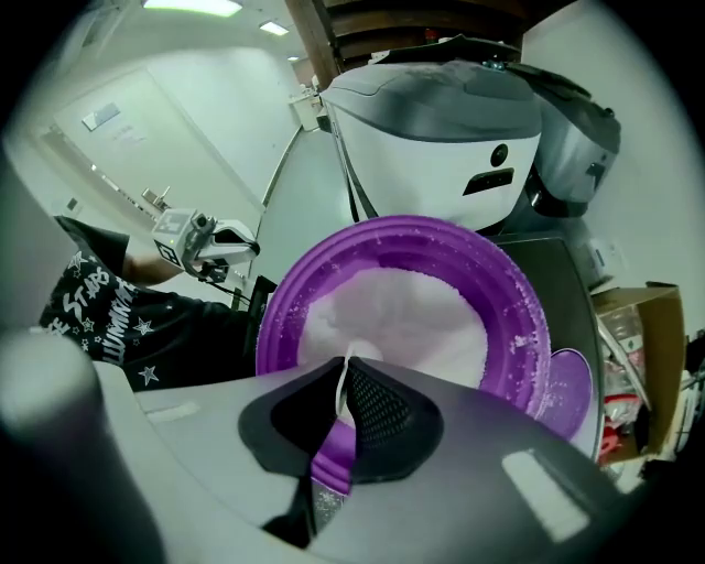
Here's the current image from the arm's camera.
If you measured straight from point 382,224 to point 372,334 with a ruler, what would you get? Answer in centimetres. about 9.2 cm
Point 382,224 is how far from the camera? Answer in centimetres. about 10.9 cm
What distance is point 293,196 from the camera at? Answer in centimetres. about 204.8 cm
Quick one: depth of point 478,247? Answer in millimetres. about 85 mm
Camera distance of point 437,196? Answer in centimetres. about 30.7 cm
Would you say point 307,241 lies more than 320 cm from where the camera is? no
